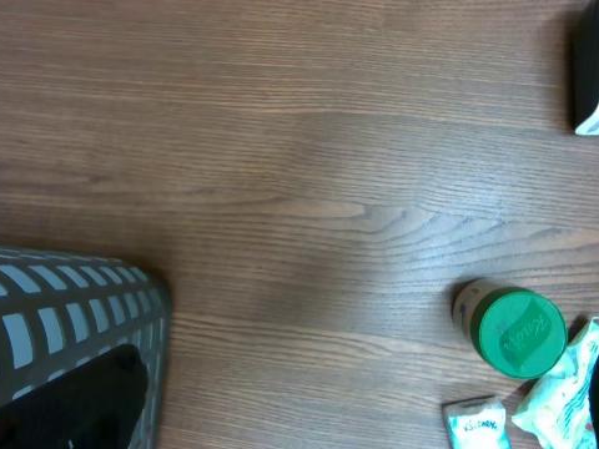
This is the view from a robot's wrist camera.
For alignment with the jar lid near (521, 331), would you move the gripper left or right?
right
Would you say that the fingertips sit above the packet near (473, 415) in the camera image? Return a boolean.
true
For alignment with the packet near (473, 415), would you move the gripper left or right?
right
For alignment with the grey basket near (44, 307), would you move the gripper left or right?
left
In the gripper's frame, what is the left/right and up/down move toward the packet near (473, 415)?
4.5 inches to the right / 9.2 inches down
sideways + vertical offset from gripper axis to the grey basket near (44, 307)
5.9 inches to the left / 2.1 inches down
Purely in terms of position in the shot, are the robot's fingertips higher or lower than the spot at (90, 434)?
higher
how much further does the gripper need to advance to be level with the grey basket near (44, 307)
3.6 inches
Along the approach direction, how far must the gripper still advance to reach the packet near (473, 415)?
6.8 inches
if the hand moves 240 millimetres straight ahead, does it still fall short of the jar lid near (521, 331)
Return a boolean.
false
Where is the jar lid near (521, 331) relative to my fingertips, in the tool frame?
5.2 inches to the right / 5.0 inches down / 6.4 inches forward
